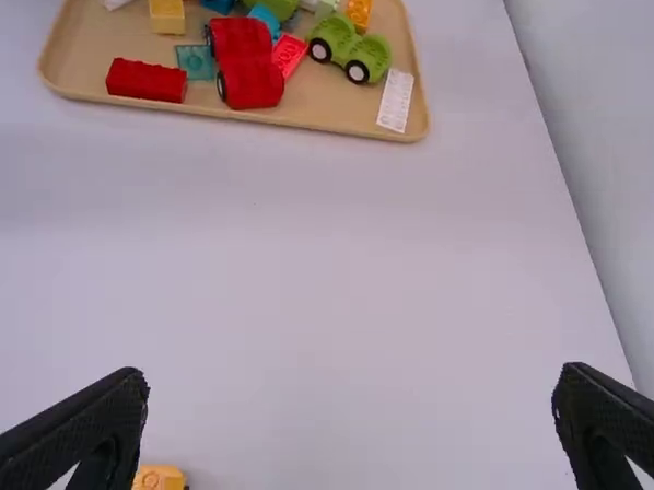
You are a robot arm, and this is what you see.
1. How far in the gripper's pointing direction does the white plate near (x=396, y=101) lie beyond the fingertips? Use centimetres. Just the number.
42.3
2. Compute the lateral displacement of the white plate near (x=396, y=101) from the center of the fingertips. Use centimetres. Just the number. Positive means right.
4.7
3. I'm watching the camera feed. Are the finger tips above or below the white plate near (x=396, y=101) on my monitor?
below
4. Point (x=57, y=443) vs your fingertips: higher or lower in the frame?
lower
